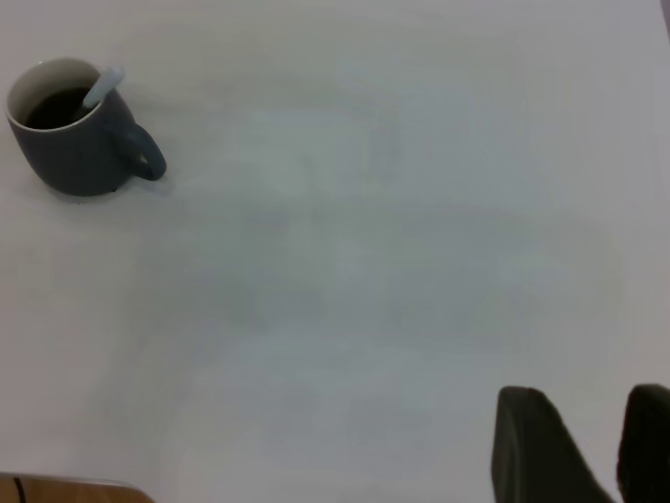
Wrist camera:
### i need the depth for the cup near (x=74, y=156)
(A) 12.1 inches
(B) 20.6 inches
(C) 35.1 inches
(D) 59.9 inches
(B)

### Which object, point (x=609, y=267) or point (x=627, y=53), has more distance to the camera?
(A) point (x=609, y=267)
(B) point (x=627, y=53)
(B)

### Which of these is closer to the viewer: point (x=450, y=372) or point (x=179, y=114)?
(A) point (x=179, y=114)
(B) point (x=450, y=372)
(B)

### How far does the camera sit from point (x=41, y=33)?
(A) 14.8 inches
(B) 26.9 inches
(C) 8.2 inches
(B)

### Camera distance of point (x=564, y=342)?
(A) 46.5 inches
(B) 30.4 inches
(C) 19.9 inches
(C)

